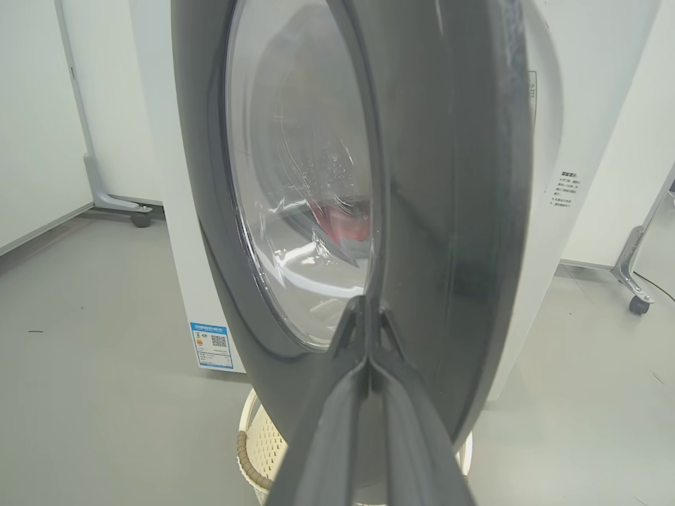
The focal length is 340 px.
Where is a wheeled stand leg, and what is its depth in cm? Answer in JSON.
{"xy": [638, 306], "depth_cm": 95.9}
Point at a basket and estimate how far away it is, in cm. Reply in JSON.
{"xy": [260, 441], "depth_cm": 42.8}
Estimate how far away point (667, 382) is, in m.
0.73
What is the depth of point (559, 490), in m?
0.51
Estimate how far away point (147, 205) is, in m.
1.05
